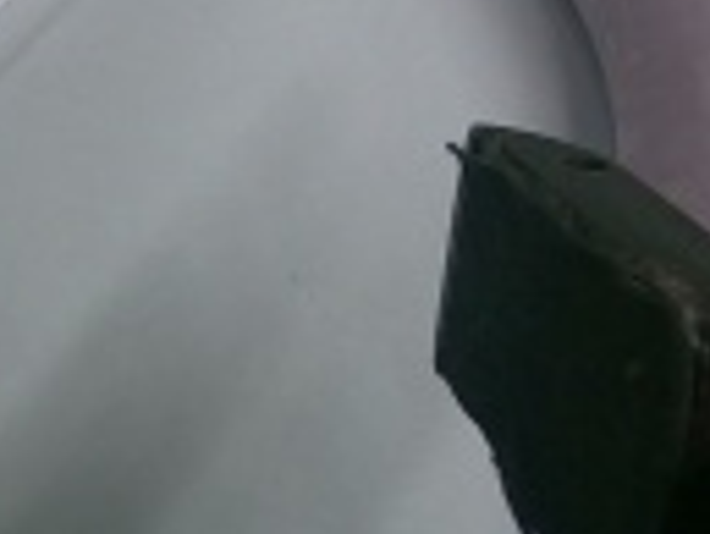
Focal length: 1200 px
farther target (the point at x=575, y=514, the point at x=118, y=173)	the point at x=118, y=173
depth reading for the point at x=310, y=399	17cm
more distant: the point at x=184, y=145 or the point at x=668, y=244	the point at x=184, y=145
